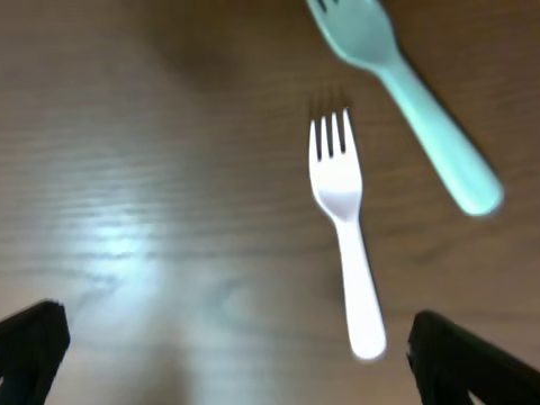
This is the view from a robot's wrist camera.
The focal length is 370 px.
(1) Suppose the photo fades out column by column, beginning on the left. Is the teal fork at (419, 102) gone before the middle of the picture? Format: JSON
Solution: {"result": "no"}
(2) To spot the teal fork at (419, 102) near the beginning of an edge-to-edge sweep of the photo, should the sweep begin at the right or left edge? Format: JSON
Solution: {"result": "right"}
